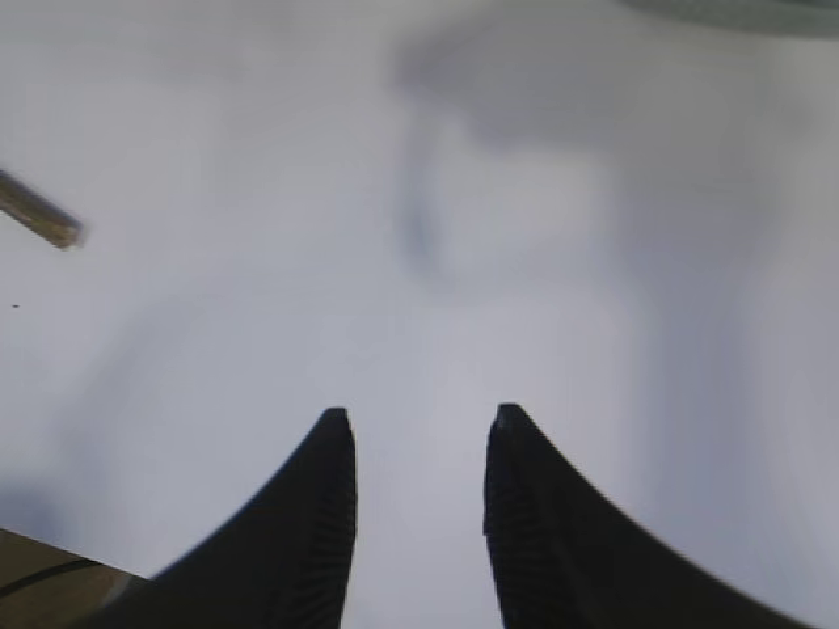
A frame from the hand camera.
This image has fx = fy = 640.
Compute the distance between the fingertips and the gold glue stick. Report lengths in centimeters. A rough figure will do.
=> Approx. 31 cm
